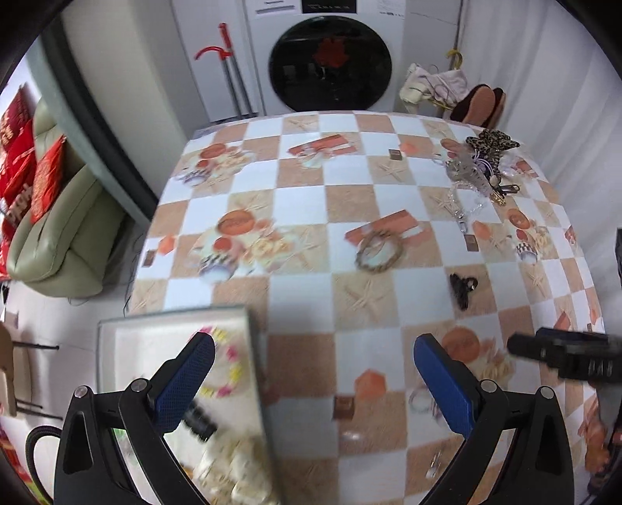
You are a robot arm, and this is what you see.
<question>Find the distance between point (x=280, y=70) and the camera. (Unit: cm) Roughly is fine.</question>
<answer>~67 centimetres</answer>
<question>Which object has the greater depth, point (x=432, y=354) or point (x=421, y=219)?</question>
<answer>Point (x=421, y=219)</answer>
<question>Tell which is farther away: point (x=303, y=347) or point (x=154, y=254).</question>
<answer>Point (x=154, y=254)</answer>
